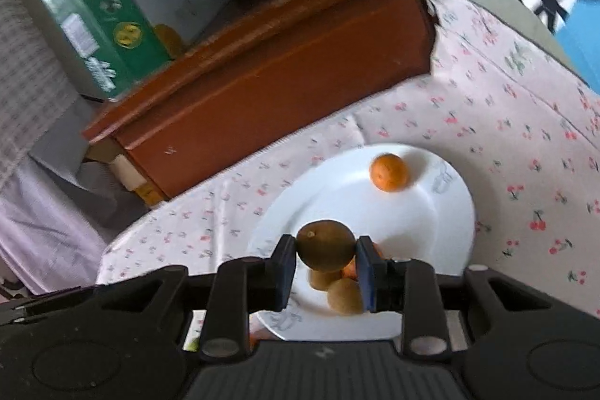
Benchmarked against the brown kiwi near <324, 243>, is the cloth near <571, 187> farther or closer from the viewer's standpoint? Farther.
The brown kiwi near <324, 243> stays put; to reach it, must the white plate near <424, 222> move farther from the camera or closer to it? Closer.
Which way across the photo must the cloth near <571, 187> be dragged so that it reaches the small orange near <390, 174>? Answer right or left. Left.
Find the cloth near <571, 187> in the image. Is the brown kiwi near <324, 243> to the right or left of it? Left.
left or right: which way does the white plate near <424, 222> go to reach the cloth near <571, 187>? Right.
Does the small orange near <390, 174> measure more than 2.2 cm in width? Yes.
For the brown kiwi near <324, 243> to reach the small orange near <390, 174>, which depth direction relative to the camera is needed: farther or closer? Farther.
